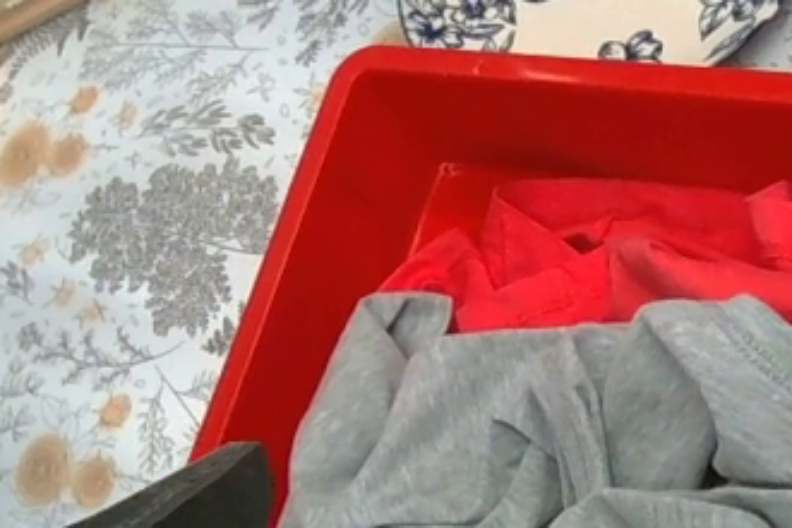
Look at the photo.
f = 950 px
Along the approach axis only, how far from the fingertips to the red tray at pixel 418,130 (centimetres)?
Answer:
27.9 centimetres or so.
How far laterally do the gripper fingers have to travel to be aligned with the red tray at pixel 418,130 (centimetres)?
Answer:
5.6 centimetres to the left, roughly.
